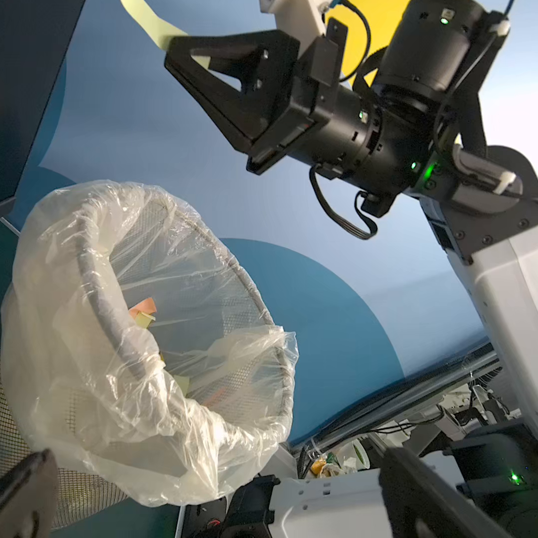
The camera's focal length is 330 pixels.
Using the camera on the wrist, should the hand be nudged up or down to point right at the pale yellow-green sticky note seen at <159, 30>?
Answer: up
How much does the wrist need to advance for the fingertips to be even with the pale yellow-green sticky note seen at <159, 30> (cm)? Leave out the unit.
Answer: 20.0
left/right distance from the fingertips to the pale yellow-green sticky note seen at <159, 30>
In cm, please.
Answer: left 4.2
